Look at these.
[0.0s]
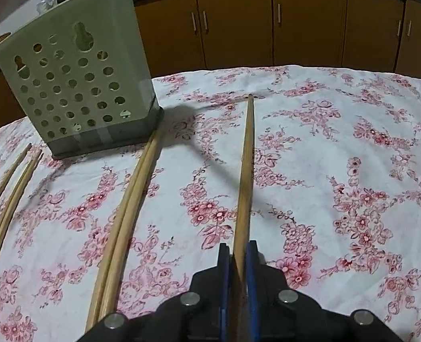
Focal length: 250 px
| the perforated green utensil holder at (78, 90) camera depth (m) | 0.180 |
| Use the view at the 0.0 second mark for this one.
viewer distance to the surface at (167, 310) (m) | 0.069 |
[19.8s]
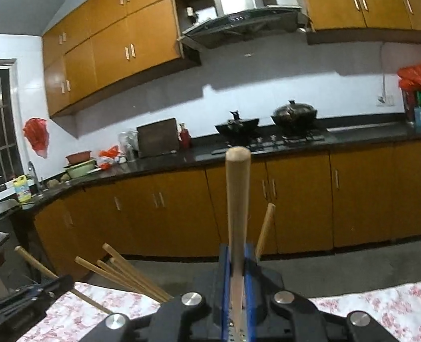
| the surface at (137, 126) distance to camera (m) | 2.271 |
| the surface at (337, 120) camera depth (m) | 1.704 |
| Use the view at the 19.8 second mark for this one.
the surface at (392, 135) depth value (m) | 1.156 |
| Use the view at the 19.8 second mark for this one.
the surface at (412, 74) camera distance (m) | 1.289 |
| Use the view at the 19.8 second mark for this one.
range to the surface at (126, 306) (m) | 0.516 |
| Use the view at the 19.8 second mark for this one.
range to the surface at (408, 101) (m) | 1.370 |
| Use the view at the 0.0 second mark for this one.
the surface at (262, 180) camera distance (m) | 0.166 |
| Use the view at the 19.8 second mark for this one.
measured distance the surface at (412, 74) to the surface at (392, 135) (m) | 0.712 |
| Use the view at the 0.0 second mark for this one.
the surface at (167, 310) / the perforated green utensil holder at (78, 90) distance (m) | 0.187 |
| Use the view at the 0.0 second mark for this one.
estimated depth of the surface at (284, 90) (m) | 0.257 |
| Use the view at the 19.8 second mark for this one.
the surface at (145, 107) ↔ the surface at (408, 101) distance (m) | 2.253 |
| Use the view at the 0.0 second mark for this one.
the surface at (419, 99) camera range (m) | 0.230 |
